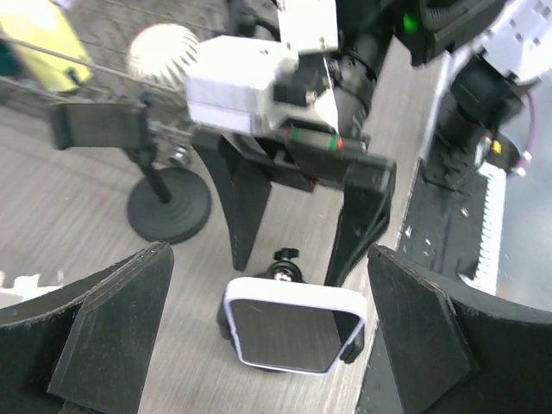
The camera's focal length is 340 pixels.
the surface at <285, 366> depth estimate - 26.8 cm
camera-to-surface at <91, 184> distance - 46.7 cm
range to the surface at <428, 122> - 54.8 cm
